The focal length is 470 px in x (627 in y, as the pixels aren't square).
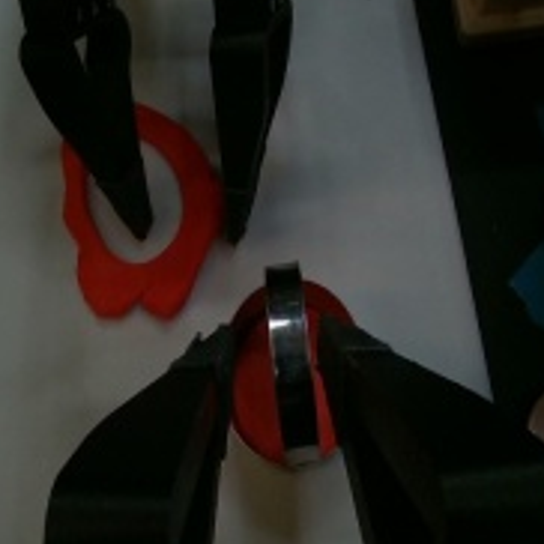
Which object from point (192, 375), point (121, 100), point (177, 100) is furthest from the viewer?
point (177, 100)

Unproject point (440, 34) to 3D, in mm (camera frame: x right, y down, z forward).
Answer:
(90, -95, 254)

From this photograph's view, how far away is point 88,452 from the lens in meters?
0.078

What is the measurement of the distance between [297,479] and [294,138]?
12.6 cm

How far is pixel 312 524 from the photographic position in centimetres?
19.5

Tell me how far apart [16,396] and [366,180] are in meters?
0.185

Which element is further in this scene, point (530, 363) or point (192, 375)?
point (530, 363)

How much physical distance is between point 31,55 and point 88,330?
3.72 inches

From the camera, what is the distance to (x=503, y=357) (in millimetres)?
208

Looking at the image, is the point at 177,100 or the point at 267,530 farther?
the point at 177,100

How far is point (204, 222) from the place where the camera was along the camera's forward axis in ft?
0.725

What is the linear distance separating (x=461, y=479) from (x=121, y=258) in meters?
0.184

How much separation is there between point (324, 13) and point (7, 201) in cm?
18.9

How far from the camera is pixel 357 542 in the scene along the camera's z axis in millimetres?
193

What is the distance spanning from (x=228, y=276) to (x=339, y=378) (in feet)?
0.360

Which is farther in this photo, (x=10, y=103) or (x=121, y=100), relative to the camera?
(x=10, y=103)

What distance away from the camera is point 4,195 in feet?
0.800

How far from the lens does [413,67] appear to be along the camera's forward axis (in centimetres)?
25.0

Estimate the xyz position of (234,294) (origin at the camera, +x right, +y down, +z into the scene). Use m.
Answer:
(-0.018, 0.008, 0.222)

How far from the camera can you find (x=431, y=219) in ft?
0.744

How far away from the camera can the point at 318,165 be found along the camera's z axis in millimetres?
238

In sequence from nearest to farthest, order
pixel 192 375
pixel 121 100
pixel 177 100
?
pixel 192 375 < pixel 121 100 < pixel 177 100

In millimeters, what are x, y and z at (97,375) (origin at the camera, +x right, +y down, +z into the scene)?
(-82, 36, 213)
